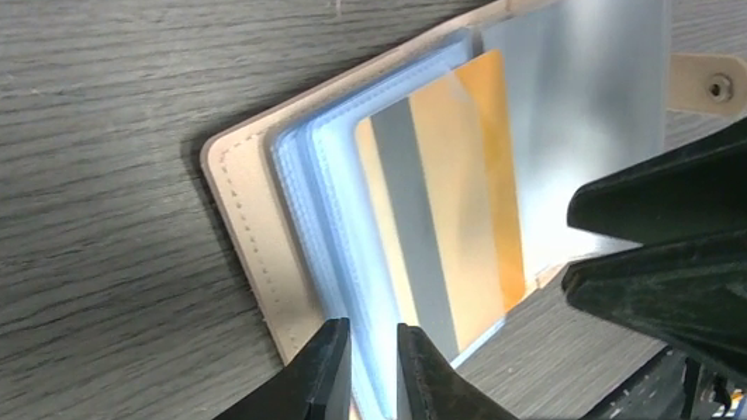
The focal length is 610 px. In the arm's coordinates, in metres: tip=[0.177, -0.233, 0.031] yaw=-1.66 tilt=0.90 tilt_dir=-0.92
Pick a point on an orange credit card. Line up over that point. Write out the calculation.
Orange credit card: pixel (474, 224)
Going straight down, the gripper lands at: (318, 313)
Offset right in the picture ~ 0.046 m
Offset up in the picture ~ 0.019 m
Picture right, in the arm's axes = (cos(yaw), sin(yaw)) = (cos(-1.66), sin(-1.66)) = (-0.089, -0.996)
Picture up, in the arm's axes = (-sin(yaw), cos(yaw)) = (0.996, -0.089)
Move = offset right * picture right + offset up * picture up = 0.046 * (-0.089, -0.996) + 0.019 * (0.996, -0.089) = (0.015, -0.048) m
Goal = tip + move = (0.177, -0.233) + (0.015, -0.048) = (0.192, -0.281) m
Length of the move = sqrt(0.015**2 + (-0.048)**2) = 0.050 m
Lined up before the move (within 0.02 m)? 0.050 >= 0.02, so no
